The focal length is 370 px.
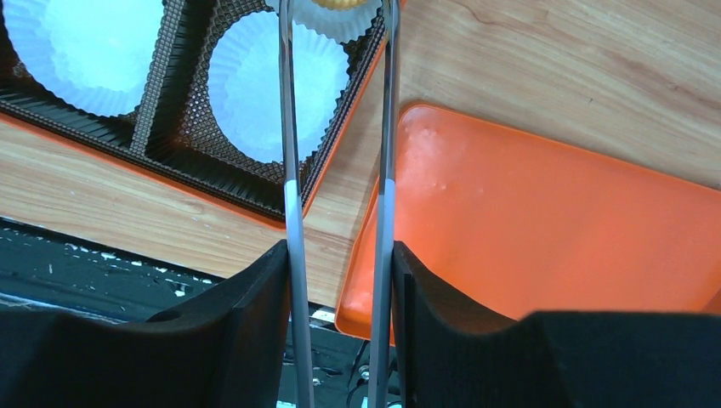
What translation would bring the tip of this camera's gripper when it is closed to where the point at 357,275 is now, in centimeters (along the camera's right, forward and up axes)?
(0.6, 15.8, -4.3)

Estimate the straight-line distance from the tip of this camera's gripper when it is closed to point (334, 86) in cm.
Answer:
11.9

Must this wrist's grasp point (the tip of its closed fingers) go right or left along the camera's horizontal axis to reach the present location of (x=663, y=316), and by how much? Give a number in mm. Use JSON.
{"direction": "right", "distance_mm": 34}

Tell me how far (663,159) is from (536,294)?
0.14 m

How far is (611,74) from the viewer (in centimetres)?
24.9

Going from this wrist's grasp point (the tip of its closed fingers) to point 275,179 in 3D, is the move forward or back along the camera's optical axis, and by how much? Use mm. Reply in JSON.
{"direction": "forward", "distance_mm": 108}

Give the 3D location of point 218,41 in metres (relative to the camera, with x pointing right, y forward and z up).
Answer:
(-0.084, 0.220, 0.097)

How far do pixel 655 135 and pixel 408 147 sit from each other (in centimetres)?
18.2

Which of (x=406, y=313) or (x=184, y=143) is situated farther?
(x=184, y=143)

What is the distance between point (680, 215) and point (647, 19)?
0.16 meters

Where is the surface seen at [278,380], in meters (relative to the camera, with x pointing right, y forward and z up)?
(-0.026, 0.120, -0.059)

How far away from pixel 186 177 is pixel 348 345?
21.0cm

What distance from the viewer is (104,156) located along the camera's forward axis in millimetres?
211

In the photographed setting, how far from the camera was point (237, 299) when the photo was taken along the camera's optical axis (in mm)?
86

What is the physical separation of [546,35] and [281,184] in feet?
0.67

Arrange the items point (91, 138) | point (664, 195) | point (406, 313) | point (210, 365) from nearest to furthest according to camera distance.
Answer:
point (210, 365)
point (406, 313)
point (91, 138)
point (664, 195)

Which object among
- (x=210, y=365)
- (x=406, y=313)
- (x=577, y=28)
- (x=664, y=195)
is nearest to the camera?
(x=210, y=365)

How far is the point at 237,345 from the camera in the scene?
7.9 cm

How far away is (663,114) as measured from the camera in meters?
0.26

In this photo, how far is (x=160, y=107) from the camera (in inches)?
8.31

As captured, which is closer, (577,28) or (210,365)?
(210,365)

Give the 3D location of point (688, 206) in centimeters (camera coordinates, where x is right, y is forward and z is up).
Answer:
(26.2, 28.7, -0.4)

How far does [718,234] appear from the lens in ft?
0.97

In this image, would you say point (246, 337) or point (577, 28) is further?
point (577, 28)

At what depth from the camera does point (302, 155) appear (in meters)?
0.24

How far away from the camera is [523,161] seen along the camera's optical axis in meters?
0.27

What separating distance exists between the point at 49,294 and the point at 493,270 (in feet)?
1.24
